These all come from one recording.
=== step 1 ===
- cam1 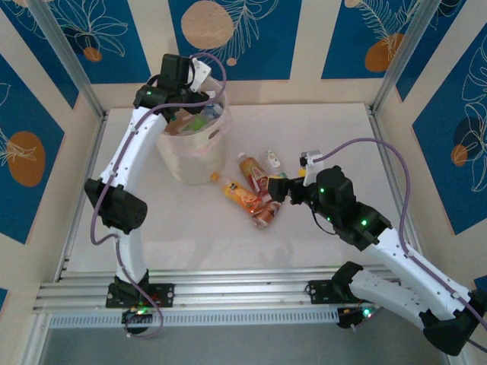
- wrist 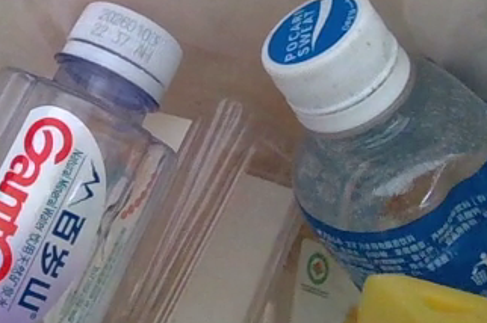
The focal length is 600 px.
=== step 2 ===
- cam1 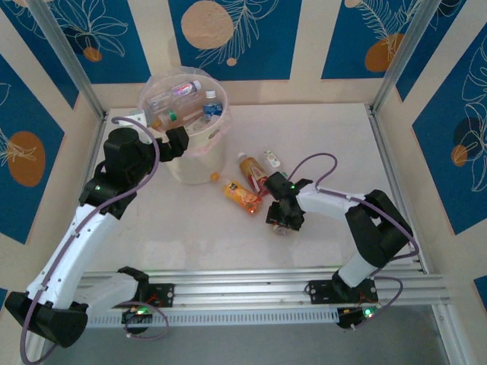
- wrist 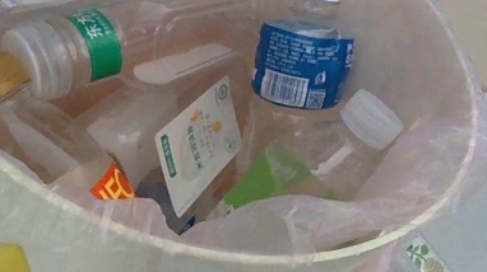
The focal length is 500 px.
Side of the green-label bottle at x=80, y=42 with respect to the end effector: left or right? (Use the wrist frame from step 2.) Left
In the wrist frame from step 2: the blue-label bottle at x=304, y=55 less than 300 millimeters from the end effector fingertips Yes
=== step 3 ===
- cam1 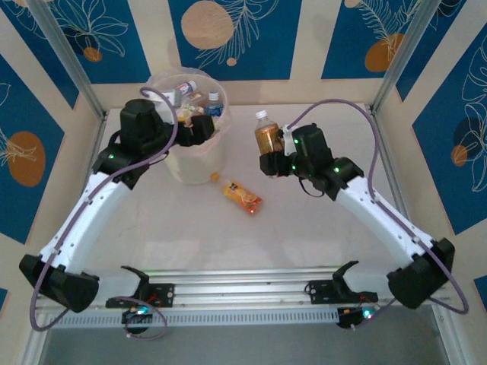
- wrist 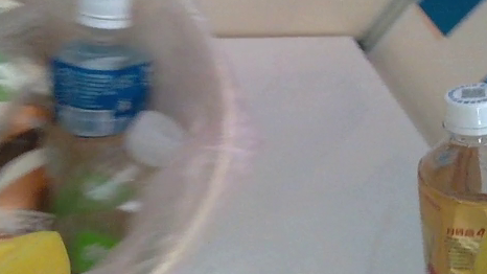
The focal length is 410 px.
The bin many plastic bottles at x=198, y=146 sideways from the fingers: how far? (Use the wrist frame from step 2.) 52 millimeters left
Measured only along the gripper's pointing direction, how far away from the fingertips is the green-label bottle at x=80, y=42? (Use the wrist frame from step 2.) 174 millimeters
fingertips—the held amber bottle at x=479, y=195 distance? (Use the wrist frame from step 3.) 161 millimeters
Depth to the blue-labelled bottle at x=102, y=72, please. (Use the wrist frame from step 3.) 252 millimeters
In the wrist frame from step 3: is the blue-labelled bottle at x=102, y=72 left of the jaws Yes
